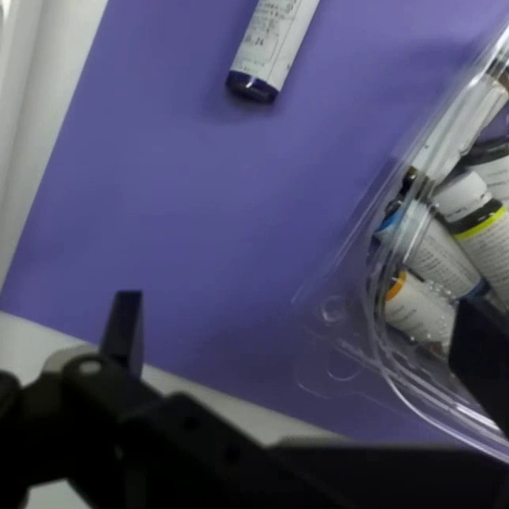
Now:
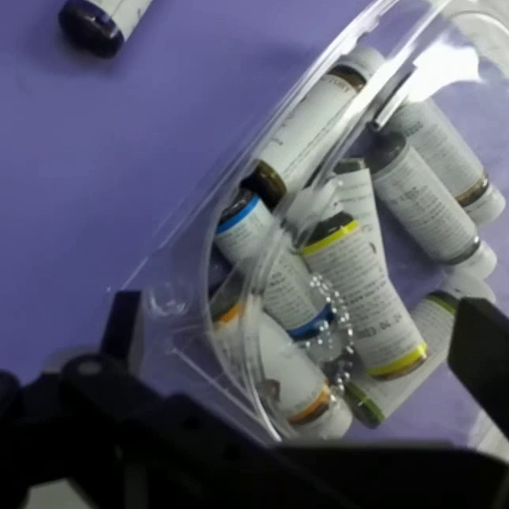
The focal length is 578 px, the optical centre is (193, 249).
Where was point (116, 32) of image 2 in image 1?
[271, 90]
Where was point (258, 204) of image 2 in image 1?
[411, 202]
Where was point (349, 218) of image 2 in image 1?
[498, 205]
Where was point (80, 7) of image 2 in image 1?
[241, 79]
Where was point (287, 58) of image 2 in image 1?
[437, 55]
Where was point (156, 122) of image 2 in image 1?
[315, 143]
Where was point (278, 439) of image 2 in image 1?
[449, 385]
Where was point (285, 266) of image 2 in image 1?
[439, 253]
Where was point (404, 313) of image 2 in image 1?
out of view
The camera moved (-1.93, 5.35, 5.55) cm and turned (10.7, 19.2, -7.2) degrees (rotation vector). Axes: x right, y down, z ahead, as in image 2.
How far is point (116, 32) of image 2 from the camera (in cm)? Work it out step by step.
In image 1: (271, 90)
Lens distortion: small
Without the rotation = (271, 90) rotated by (-10.7, -19.2, 7.2) degrees = (88, 200)
Shift in y = 200 − 32 = 168 px
Pixels from centre = 200 − 249 = -49 px
Depth = (focal length × move down − pixels from centre × move ahead) / shift = (578 × 5.35 − (-49) × 5.55) / 168 = (3092.3 − (-271.95)) / 168 = 3364.25 / 168 = 20.0 cm
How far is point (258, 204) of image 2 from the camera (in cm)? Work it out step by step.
In image 1: (411, 202)
Lens distortion: small
Without the rotation = (411, 202) rotated by (-10.7, -19.2, 7.2) degrees = (206, 325)
Shift in y = 325 − 204 = 121 px
Pixels from centre = 325 − 249 = 76 px
Depth = (focal length × move down − pixels from centre × move ahead) / shift = (578 × 5.35 − 76 × 5.55) / 121 = (3092.3 − 421.8) / 121 = 2670.5 / 121 = 22.1 cm
